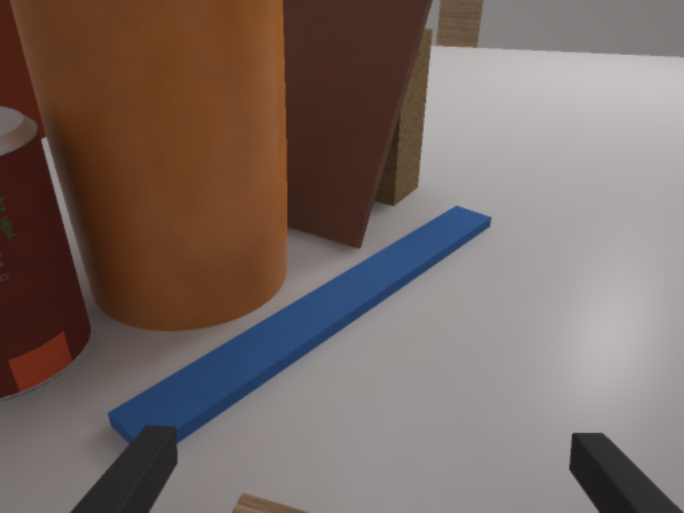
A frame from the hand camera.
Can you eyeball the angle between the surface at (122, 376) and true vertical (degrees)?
90 degrees
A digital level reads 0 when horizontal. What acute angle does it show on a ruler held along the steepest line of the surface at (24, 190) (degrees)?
90 degrees
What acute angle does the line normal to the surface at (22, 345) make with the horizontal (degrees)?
0 degrees
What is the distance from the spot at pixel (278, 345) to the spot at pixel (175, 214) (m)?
0.077 metres
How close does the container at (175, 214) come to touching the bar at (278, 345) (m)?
0.017 metres
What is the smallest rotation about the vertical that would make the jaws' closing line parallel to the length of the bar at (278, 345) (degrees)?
50 degrees
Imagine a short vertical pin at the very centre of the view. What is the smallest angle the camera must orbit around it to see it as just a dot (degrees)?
60 degrees
